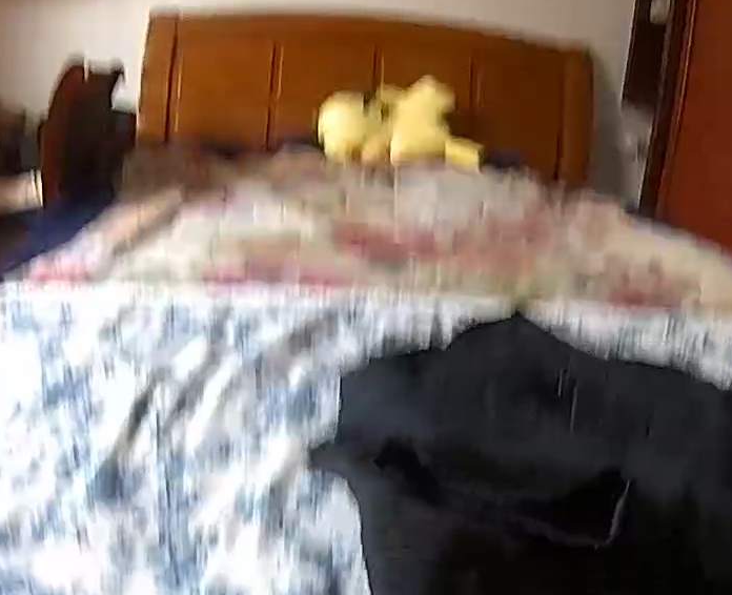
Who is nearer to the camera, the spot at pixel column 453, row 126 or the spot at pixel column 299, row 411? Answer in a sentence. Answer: The spot at pixel column 299, row 411 is closest.
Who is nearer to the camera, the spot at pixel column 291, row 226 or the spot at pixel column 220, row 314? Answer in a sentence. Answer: The spot at pixel column 220, row 314 is closest.
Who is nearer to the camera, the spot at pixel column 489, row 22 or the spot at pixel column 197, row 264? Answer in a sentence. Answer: The spot at pixel column 197, row 264 is closest.
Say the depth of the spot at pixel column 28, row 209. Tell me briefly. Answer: 1.44 metres, roughly.
